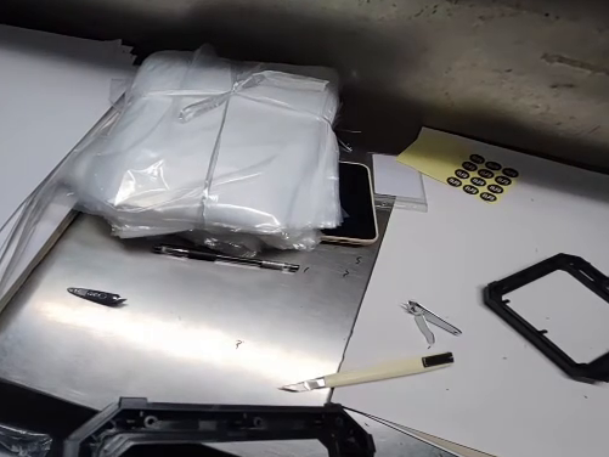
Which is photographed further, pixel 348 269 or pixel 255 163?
pixel 348 269

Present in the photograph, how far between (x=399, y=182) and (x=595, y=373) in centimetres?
31.3

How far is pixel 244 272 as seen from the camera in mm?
395

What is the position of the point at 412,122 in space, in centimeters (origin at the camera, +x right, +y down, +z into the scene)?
(12.0, -16.9, 60.4)

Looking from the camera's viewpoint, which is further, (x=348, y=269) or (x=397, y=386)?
(x=348, y=269)

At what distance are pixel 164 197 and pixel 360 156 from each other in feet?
0.962

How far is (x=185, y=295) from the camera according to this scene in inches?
13.86

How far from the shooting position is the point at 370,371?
355mm

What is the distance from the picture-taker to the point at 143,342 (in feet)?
0.989

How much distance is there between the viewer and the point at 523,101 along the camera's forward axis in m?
0.583

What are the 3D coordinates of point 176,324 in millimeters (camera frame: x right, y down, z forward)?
(-111, 112, 324)

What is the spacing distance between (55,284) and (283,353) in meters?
0.233

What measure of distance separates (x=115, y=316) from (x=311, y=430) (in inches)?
8.93

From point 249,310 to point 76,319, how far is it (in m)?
0.164

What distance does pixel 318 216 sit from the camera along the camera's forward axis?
0.384 meters

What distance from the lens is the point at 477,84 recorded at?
0.570 meters

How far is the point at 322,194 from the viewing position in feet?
1.320

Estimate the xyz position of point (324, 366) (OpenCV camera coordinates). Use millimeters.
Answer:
(21, 162, 345)

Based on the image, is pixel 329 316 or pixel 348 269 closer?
pixel 329 316

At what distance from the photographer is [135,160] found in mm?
360

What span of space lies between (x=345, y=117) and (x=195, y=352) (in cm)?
42.9
